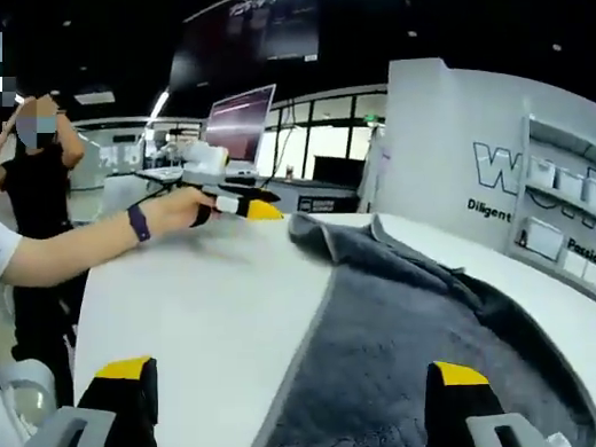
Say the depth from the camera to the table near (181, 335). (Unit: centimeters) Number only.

18.3

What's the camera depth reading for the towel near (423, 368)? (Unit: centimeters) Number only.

16.4

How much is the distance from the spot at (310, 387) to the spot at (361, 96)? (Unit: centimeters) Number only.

433.9

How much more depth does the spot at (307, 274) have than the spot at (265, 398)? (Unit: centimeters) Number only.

21.8

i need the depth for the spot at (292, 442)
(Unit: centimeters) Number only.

9.9

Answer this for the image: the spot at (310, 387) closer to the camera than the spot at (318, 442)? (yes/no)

No

